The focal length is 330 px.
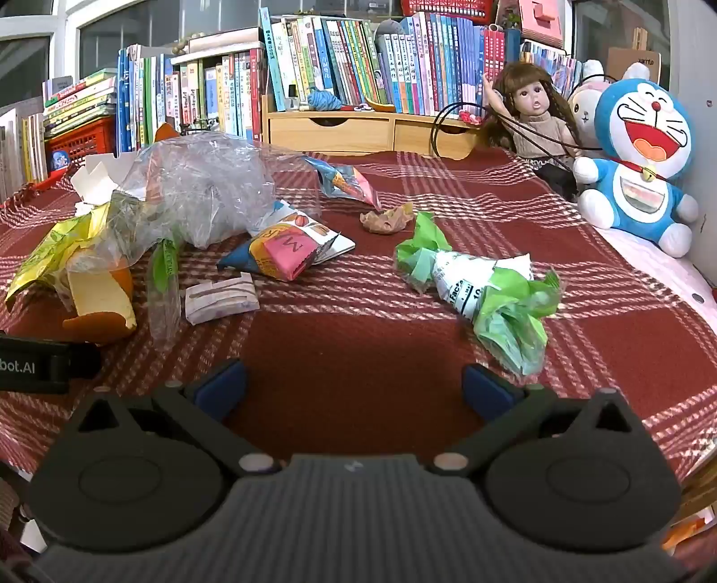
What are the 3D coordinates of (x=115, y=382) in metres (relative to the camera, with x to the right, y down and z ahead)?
(-0.123, 0.050, 0.134)

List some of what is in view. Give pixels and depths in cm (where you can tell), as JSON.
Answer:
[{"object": "white plush", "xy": [587, 108], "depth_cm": 42.9}, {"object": "doll", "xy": [533, 112], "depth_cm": 46.2}, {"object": "blue cat plush", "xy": [641, 166]}]

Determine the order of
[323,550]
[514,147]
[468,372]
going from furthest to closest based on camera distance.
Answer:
1. [514,147]
2. [468,372]
3. [323,550]

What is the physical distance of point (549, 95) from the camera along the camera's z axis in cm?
44.8

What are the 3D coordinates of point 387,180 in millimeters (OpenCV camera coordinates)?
(44, -143, 436)

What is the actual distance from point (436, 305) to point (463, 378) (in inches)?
2.69

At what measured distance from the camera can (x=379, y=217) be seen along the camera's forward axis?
0.28 m

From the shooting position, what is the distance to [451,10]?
1.641ft

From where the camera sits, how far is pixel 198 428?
67 millimetres

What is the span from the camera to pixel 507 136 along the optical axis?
0.54m

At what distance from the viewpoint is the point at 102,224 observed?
19.8 cm

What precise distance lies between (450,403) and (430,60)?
25.91 inches

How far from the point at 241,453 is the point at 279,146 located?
2.068ft

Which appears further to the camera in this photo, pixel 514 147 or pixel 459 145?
pixel 459 145

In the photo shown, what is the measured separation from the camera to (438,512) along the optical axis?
45 mm

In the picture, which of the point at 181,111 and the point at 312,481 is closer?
the point at 312,481

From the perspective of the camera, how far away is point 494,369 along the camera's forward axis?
0.510 ft

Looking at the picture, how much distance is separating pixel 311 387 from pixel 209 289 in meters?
0.09
